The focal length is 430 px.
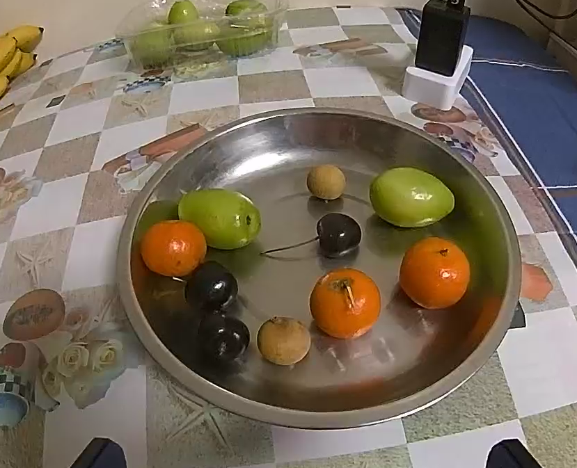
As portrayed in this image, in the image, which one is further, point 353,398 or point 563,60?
point 563,60

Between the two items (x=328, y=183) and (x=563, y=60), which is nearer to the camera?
(x=328, y=183)

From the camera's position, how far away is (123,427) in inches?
7.86

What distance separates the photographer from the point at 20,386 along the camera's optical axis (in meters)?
0.215

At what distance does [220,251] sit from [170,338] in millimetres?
74

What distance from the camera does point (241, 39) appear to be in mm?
434

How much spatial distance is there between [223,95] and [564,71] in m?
0.446

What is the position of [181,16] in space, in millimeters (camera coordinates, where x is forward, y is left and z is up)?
(483, 134, 283)

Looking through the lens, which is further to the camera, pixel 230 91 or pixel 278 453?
pixel 230 91

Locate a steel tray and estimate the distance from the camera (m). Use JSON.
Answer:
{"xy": [444, 391], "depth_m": 0.172}

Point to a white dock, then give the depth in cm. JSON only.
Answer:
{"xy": [433, 87], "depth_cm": 36.8}

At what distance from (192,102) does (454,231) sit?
26.9 centimetres

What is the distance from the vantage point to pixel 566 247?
26.8 cm

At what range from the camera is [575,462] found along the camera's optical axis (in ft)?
0.553

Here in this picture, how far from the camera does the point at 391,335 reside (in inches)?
9.04

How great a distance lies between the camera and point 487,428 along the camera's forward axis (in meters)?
0.189

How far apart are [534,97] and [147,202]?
1.350ft

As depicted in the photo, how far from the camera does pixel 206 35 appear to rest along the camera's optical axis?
1.394ft

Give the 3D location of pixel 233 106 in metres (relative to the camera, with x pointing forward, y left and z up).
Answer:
(0.385, 0.051, 0.121)
